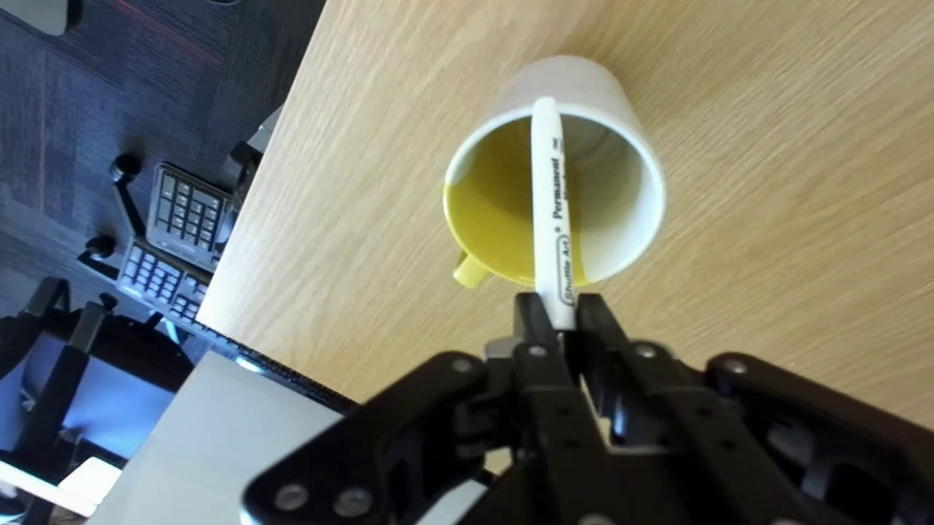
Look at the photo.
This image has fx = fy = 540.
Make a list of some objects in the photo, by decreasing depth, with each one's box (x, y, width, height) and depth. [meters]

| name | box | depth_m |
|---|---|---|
| black office chair | [0, 278, 193, 247] | 1.181 |
| white and yellow mug | [444, 56, 221, 231] | 0.289 |

